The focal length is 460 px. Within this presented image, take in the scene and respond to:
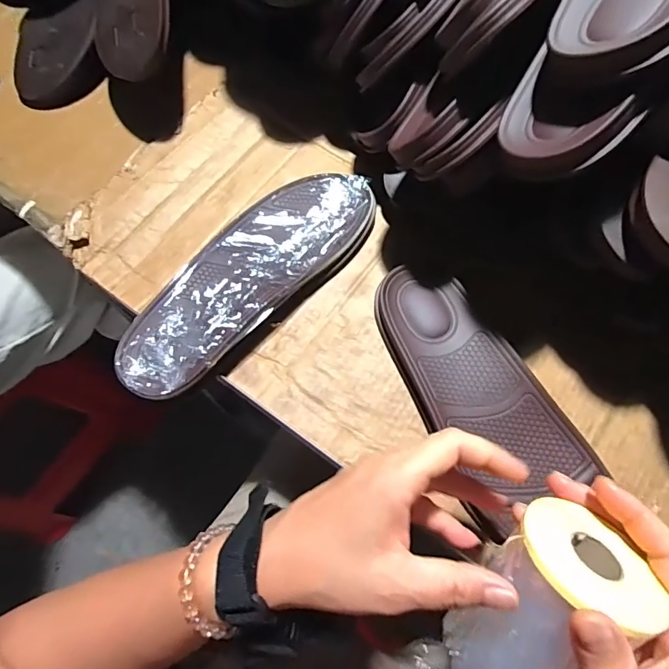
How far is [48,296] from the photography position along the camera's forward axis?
0.600 meters

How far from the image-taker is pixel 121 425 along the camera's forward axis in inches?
43.32

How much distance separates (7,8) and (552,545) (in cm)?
79.9

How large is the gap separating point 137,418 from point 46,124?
80.6 centimetres

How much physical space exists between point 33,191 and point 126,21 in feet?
0.617

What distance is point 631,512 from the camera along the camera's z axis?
23.5 cm

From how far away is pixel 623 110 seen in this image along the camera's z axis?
0.247 metres

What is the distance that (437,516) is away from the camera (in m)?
0.280

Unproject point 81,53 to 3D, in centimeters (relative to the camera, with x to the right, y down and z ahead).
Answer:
(-26.7, -29.6, 48.0)

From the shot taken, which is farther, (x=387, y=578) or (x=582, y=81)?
(x=582, y=81)

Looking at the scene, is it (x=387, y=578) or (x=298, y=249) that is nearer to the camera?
(x=387, y=578)

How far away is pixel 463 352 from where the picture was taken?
1.237 feet

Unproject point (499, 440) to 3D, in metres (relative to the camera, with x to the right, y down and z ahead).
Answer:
(0.130, 0.083, 0.358)

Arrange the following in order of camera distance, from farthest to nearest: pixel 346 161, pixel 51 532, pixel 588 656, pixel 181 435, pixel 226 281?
1. pixel 181 435
2. pixel 51 532
3. pixel 346 161
4. pixel 226 281
5. pixel 588 656

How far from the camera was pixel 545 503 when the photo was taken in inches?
9.82

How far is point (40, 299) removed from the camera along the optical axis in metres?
0.597

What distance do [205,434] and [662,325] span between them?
1.197 meters

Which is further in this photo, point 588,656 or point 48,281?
point 48,281

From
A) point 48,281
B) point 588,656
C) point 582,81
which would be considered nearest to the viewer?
point 588,656

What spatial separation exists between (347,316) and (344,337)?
0.022 metres

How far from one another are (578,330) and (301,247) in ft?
0.814

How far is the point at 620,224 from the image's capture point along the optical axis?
0.305 m

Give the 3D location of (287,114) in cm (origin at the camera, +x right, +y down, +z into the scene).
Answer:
(-5.0, -23.8, 49.2)
